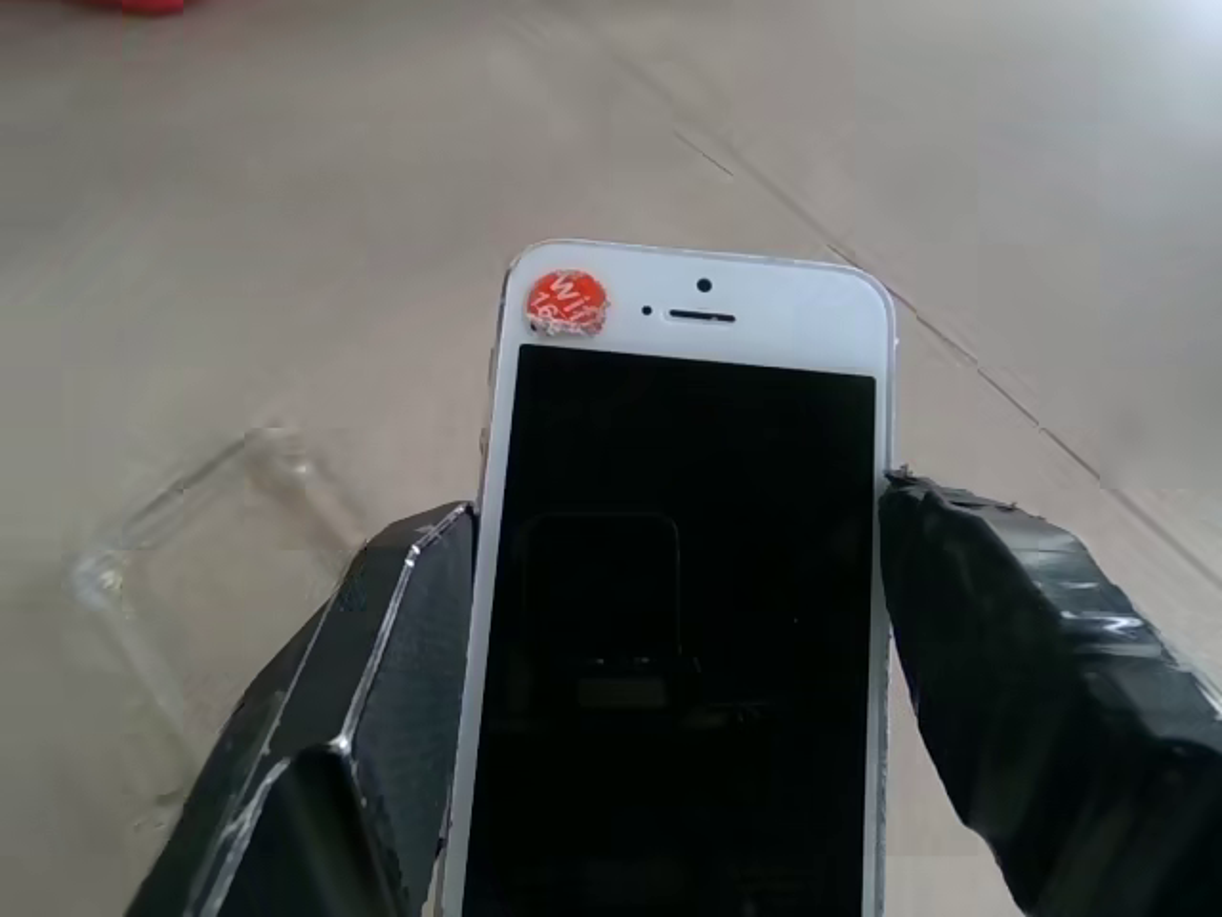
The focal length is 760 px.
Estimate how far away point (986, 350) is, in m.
0.184
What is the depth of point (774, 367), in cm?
10.7
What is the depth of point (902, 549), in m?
0.094
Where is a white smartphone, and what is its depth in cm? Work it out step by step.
Location: (673, 736)
Edge pixels: (475, 577), (878, 587)
Apparent size = √((878 − 475)² + (587 − 577)²) = 403 px
Physical size ≈ 5.3 cm
Distance = focal length × physical size / apparent size = 760 × 5.3 / 403 = 10.0 cm
